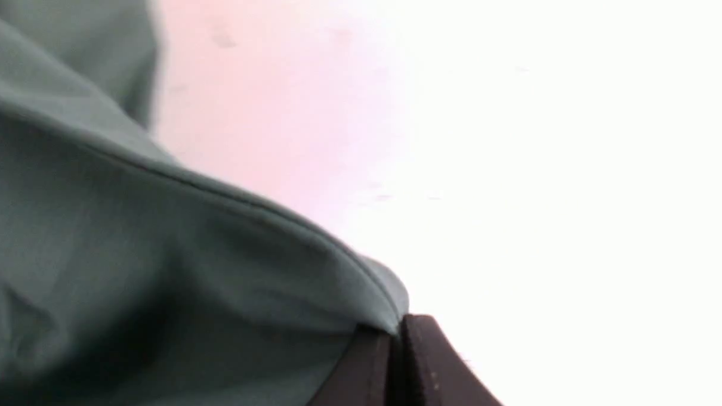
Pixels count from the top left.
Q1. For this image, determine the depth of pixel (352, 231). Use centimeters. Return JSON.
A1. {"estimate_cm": 29.7}

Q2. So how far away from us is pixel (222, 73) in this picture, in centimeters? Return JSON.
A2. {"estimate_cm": 29.1}

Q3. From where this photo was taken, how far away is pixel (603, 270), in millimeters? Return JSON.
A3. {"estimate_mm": 310}

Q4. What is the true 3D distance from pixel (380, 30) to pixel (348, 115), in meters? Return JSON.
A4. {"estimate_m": 0.050}

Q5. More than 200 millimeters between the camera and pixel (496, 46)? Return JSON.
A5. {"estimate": true}

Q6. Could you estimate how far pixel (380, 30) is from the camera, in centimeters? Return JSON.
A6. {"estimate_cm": 29.9}

